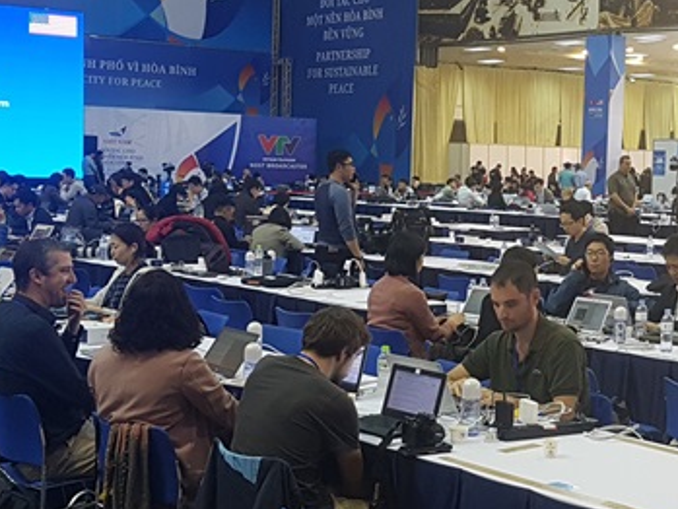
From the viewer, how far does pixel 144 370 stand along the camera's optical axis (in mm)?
4276

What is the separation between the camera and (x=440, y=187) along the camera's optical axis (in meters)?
24.2

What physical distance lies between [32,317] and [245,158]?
18.7 metres

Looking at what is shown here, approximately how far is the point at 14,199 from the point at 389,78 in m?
10.4

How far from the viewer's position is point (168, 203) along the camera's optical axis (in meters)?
12.9

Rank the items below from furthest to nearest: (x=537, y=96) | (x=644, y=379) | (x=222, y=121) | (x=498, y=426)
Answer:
(x=537, y=96) > (x=222, y=121) > (x=644, y=379) > (x=498, y=426)

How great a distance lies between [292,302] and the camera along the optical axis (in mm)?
8421

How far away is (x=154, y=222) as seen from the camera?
11.1m

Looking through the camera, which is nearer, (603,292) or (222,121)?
(603,292)

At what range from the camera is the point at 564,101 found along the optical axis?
1262 inches

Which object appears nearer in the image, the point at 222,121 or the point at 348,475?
the point at 348,475

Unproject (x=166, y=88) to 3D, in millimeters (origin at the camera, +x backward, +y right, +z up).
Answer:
(-24356, -3133, 3006)

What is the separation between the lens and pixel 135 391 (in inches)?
168

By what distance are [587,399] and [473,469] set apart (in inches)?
45.5

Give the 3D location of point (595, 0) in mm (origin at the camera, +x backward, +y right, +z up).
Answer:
(-20160, 3818, 3773)

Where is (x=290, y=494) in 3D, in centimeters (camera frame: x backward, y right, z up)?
(-345, -13, -62)

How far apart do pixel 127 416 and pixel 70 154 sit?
1678 centimetres

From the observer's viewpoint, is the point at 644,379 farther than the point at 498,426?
Yes

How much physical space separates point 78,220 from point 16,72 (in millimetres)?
8032

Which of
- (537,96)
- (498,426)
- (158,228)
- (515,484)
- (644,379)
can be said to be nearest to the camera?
(515,484)

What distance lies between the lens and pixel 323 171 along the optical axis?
25.2m

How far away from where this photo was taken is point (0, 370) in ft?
15.9

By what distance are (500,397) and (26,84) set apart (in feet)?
55.2
